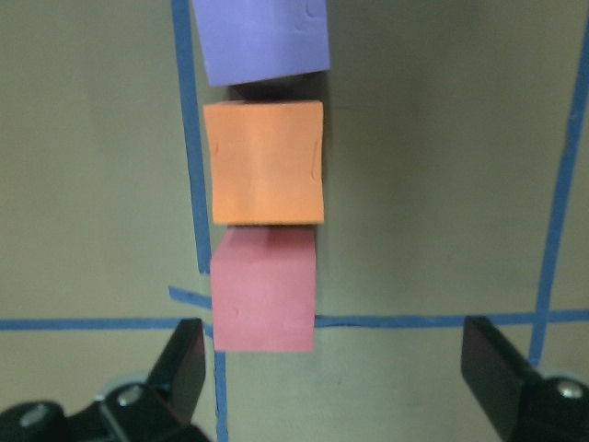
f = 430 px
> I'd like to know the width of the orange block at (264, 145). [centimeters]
The orange block at (264, 145): about 5.6 centimeters.
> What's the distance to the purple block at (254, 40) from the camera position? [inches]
Around 7.7 inches.
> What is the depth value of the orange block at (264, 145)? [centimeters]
The orange block at (264, 145) sits about 21.6 centimeters away.
